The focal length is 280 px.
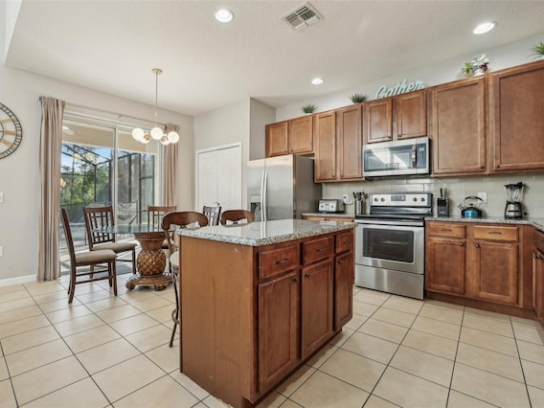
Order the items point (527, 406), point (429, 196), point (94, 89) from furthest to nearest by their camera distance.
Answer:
point (94, 89), point (429, 196), point (527, 406)

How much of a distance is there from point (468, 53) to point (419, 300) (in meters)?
2.91

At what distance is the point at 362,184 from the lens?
418 centimetres

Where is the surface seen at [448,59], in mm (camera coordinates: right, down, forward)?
(2155, -1766, 3491)

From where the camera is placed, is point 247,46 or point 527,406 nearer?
point 527,406

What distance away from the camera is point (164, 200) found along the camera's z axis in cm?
507

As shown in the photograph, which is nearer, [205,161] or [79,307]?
[79,307]

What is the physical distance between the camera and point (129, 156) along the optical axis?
4.82m

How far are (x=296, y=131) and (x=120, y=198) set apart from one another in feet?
10.5

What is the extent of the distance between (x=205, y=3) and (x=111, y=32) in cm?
111

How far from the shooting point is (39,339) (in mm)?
2091

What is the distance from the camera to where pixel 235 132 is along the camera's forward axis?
489cm

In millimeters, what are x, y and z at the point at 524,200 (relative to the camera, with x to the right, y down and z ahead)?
(2701, -36, 3102)

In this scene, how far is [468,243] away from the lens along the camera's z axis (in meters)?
2.94

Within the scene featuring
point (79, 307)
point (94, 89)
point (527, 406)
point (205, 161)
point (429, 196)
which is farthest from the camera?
point (205, 161)

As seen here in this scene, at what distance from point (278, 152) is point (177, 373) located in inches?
144

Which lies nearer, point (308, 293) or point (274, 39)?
point (308, 293)

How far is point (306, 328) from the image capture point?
1.76 m

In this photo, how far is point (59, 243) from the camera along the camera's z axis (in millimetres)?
3805

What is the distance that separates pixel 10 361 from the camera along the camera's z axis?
1800 millimetres

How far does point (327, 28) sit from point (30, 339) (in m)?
3.79

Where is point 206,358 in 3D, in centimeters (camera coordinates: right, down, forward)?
(-38, 89, 157)

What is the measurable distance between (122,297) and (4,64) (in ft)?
10.9
